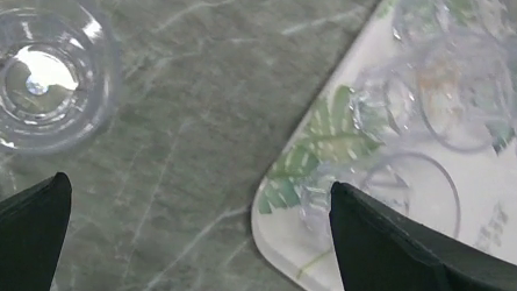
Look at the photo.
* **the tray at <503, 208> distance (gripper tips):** 40.7cm
